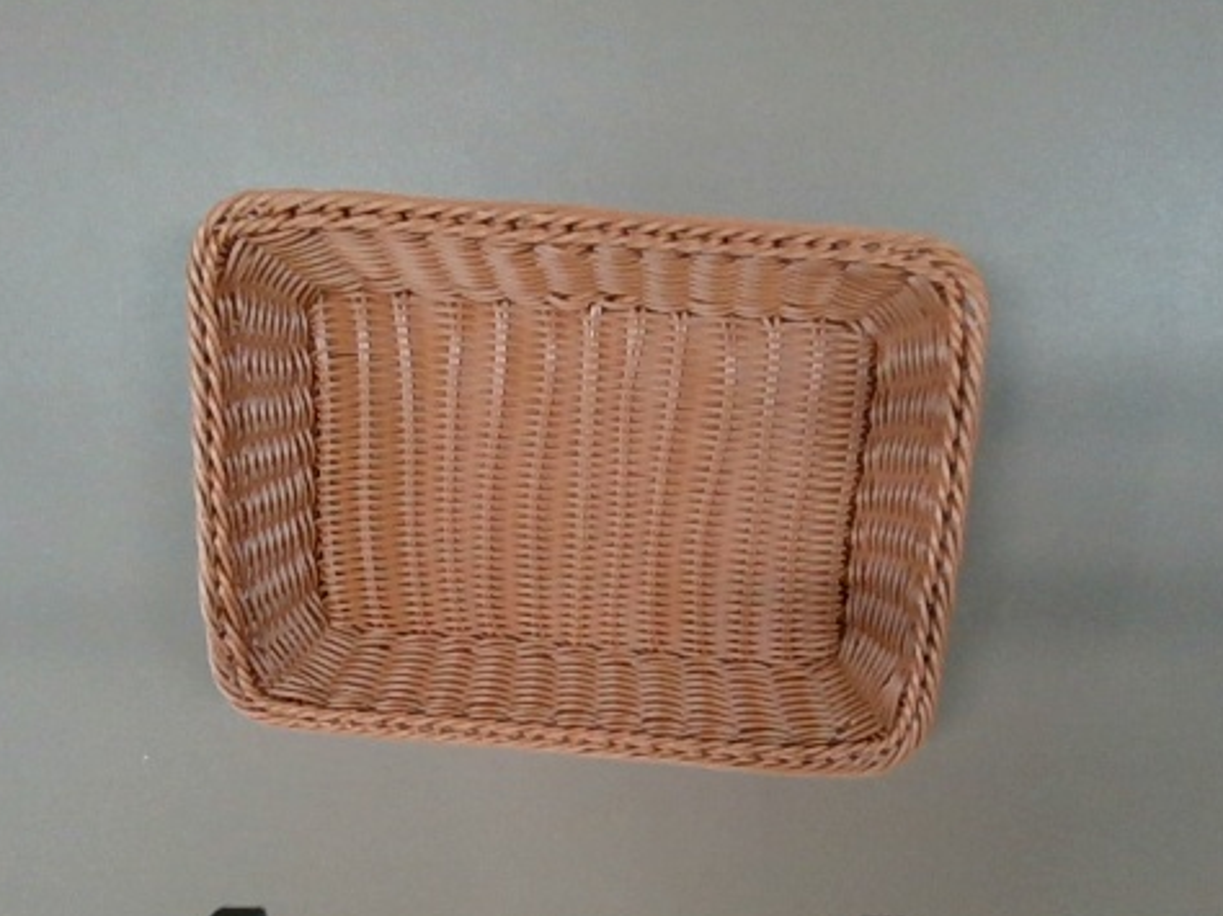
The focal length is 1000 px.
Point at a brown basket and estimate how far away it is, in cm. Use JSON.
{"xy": [558, 478], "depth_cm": 50.4}
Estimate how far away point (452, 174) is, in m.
0.472
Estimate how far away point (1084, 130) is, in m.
0.455
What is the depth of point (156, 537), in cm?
52.4
